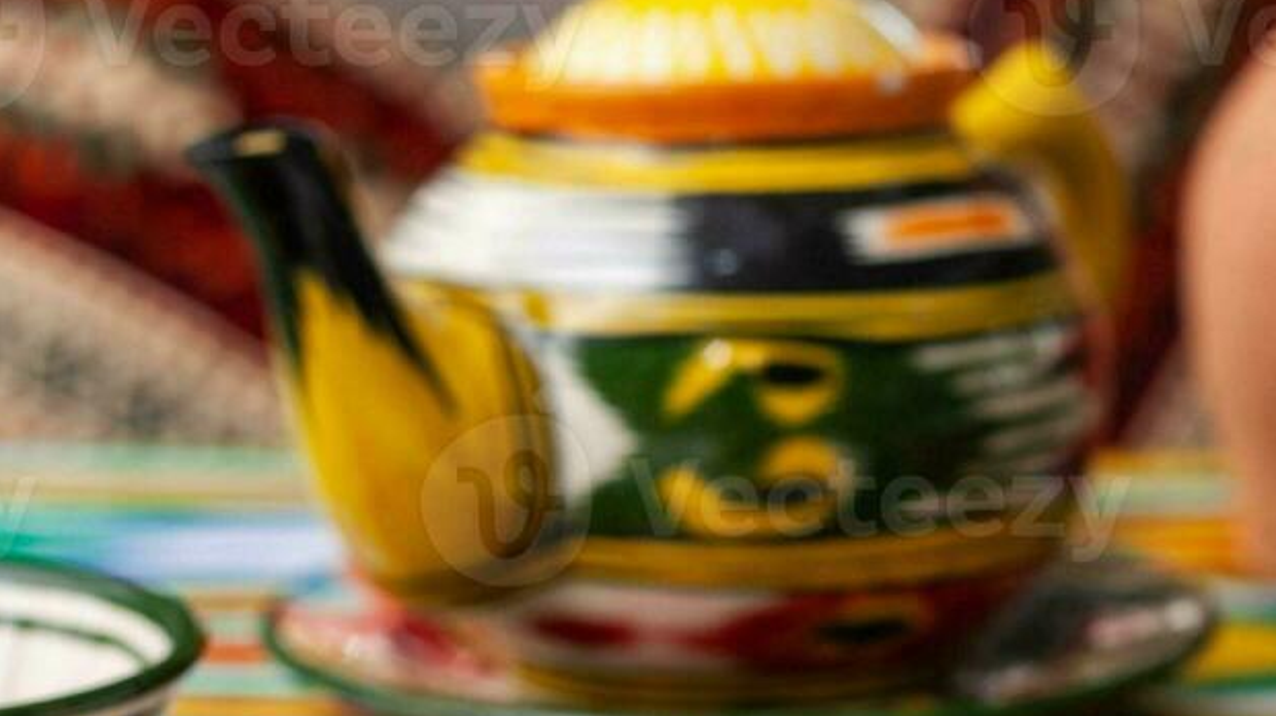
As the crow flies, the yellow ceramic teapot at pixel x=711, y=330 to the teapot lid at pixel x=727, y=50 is 5.7 centimeters.
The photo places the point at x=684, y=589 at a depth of 75.5 centimeters.
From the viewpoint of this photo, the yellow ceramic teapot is 74.9 centimeters away.
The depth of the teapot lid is 77.4 centimeters.
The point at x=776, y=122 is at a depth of 77.3 centimeters.
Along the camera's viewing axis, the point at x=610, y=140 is 77.6 centimeters out.
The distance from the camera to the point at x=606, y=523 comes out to 75.3 centimeters.
